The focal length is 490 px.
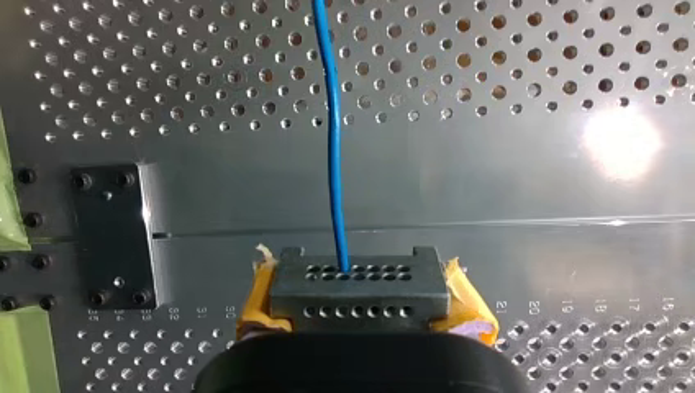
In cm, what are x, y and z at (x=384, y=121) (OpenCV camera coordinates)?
(2.2, -5.5, 30.6)

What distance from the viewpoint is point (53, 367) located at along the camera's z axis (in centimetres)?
36.0

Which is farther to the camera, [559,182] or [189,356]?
[189,356]

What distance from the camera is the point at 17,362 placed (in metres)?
0.362

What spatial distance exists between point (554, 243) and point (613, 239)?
34mm

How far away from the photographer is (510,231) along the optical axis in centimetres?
30.8

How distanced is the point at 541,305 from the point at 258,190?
195mm

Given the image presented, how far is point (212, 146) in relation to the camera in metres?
0.318

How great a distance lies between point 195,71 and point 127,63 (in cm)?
4.5

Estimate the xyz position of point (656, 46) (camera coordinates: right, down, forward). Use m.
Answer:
(0.174, -0.093, 0.280)

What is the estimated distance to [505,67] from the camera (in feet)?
0.954

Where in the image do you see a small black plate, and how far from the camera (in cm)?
(115, 238), 33.2 cm

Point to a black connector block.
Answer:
(361, 284)

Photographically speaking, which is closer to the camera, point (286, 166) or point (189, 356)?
point (286, 166)

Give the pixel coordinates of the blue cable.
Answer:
(333,148)

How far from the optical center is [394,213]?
313 millimetres

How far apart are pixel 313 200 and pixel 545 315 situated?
0.539 feet

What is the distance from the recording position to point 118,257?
335 millimetres

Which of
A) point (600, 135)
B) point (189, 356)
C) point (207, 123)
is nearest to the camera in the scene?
point (600, 135)

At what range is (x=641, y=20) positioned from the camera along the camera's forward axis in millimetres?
279
